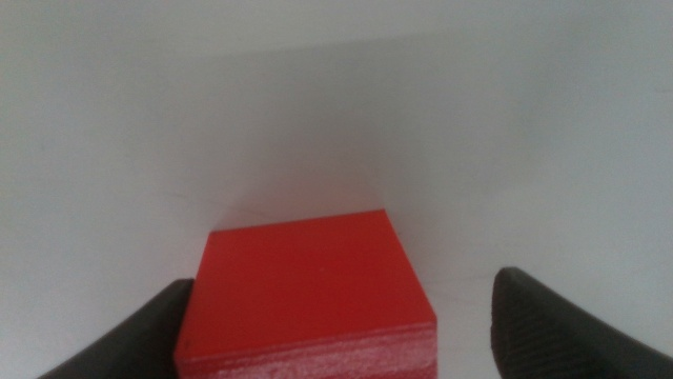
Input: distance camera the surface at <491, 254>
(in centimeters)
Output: 14.7 centimetres
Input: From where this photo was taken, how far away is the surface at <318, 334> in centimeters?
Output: 9.1 centimetres
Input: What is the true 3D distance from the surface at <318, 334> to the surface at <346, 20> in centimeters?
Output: 7.4 centimetres
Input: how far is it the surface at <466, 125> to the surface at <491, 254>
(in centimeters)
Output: 4.3 centimetres
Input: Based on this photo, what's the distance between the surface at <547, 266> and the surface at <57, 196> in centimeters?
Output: 14.3 centimetres
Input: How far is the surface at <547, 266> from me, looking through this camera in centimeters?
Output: 15.1 centimetres
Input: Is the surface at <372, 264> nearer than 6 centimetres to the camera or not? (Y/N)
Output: N
